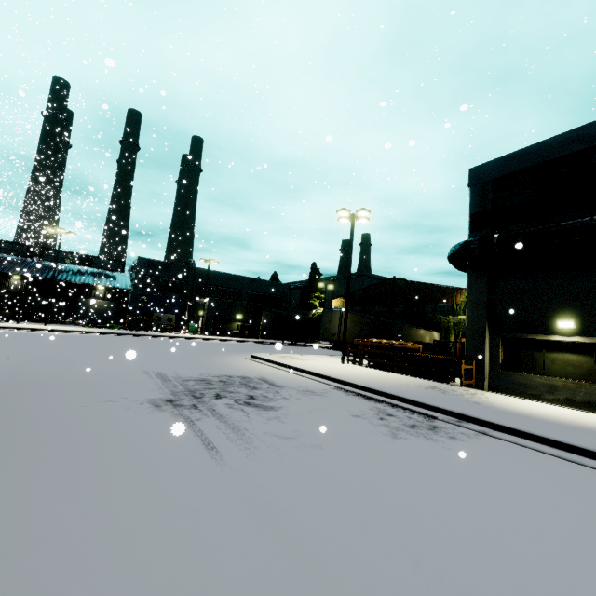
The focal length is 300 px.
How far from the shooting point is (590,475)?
17.9 ft

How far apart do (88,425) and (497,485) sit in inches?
286

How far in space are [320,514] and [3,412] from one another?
264 inches

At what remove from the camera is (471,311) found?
14406mm

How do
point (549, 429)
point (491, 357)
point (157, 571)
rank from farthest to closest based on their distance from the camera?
point (491, 357)
point (549, 429)
point (157, 571)

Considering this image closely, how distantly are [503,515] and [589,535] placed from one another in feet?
2.91

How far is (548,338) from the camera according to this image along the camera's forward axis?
1199 centimetres

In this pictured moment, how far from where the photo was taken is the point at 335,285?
243 ft

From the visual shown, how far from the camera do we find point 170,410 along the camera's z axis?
7086mm

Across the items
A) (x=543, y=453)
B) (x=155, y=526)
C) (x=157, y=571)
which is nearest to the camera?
(x=157, y=571)

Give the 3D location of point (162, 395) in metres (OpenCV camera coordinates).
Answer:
(-3.82, 2.74, 8.39)

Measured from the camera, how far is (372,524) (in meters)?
3.44

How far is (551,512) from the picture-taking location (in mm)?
4070

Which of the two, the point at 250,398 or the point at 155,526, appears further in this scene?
the point at 250,398

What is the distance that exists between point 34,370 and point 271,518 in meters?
11.0

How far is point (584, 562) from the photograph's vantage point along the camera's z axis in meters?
3.17

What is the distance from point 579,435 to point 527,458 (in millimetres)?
2340

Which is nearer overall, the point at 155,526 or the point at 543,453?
the point at 155,526

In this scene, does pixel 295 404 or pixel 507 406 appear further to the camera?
pixel 507 406

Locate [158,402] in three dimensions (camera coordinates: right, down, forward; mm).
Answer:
(-3566, 2683, 7633)

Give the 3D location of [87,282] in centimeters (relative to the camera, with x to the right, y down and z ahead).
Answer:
(-2798, -204, 3953)

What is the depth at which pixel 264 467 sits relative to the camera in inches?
182

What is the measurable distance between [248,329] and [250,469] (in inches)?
1444
